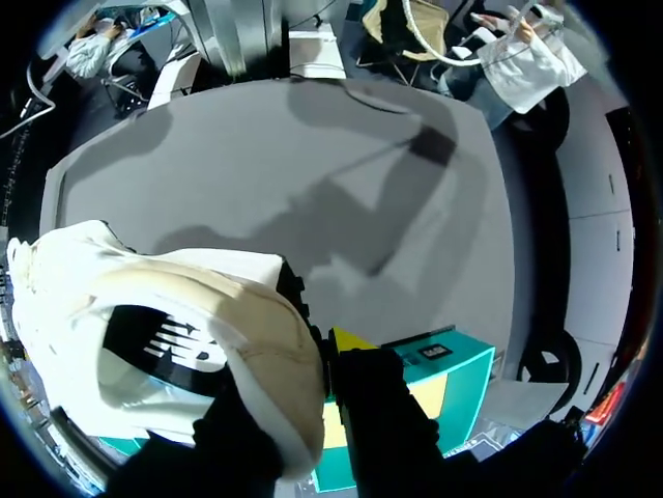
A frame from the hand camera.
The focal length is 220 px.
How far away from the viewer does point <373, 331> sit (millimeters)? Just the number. 404
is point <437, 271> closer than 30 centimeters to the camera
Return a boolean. False
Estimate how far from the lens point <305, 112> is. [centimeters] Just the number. 40.3
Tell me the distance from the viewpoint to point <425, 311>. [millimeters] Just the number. 420
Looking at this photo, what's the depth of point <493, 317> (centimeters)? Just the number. 45.0
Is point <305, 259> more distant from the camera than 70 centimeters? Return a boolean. False
